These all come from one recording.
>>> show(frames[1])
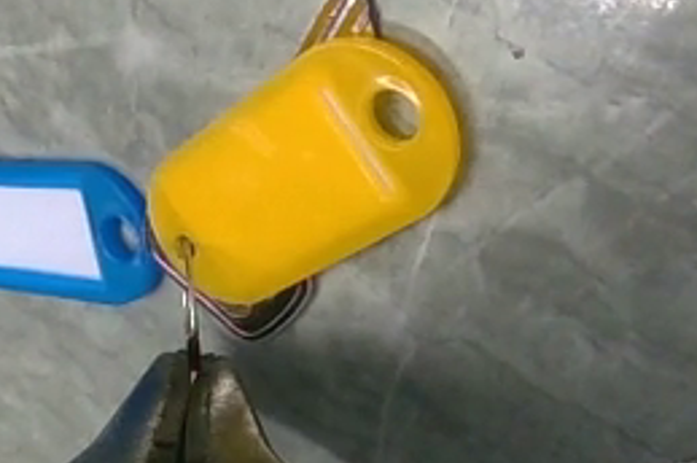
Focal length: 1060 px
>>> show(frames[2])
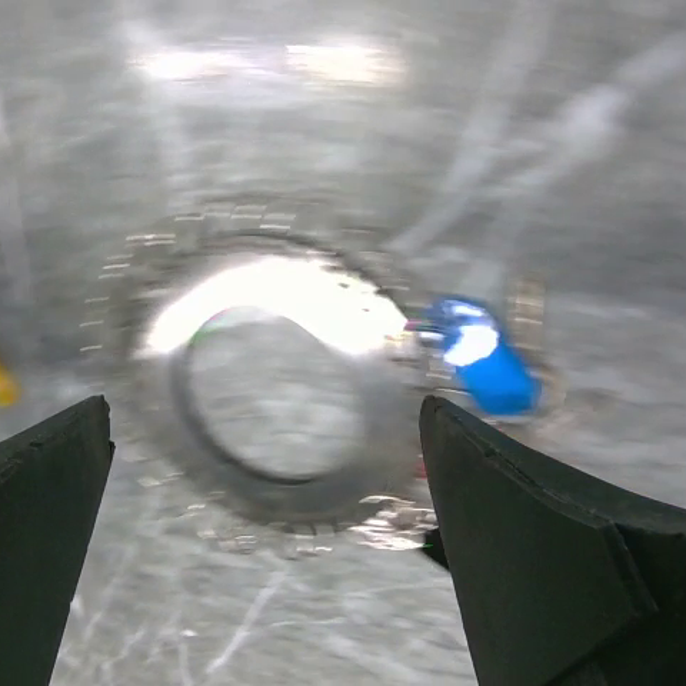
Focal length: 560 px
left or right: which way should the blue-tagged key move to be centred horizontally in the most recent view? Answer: left
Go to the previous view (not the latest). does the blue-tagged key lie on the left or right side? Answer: left
